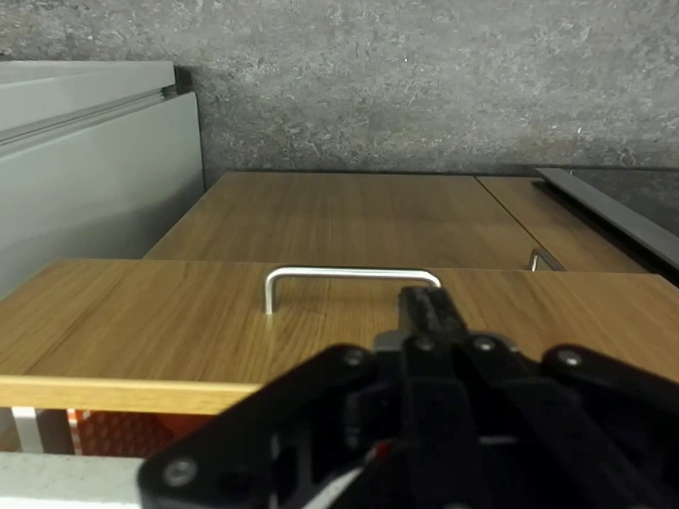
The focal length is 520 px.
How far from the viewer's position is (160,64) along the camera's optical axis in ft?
2.699

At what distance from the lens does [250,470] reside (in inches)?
3.46

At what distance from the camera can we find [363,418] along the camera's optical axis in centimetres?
12.2

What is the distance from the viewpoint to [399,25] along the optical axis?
951 mm

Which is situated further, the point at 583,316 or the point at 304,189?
the point at 304,189

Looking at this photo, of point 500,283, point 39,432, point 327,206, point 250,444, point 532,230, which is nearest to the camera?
point 250,444

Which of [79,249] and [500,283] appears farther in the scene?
[79,249]

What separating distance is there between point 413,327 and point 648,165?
107.5 cm

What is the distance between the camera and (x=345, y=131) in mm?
1021

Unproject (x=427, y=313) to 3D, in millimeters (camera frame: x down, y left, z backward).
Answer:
(17, -25, -147)

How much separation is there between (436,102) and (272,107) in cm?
31.6

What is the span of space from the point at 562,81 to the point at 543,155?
13.9cm

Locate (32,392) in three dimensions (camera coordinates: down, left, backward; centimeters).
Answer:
(6.8, 15.2, -25.3)

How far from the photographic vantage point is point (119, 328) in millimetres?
294

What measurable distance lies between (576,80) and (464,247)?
0.566 m

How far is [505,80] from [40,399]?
944 mm

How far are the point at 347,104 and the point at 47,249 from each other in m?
0.650

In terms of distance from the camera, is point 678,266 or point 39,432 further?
point 678,266

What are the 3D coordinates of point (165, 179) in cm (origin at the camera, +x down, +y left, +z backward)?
(-12.2, 28.2, -83.2)

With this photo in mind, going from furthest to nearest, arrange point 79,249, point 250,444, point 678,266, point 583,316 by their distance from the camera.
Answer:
point 79,249 → point 678,266 → point 583,316 → point 250,444

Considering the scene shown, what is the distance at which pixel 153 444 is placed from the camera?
1.096 feet

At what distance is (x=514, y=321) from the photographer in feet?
1.031

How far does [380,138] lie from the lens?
1023mm
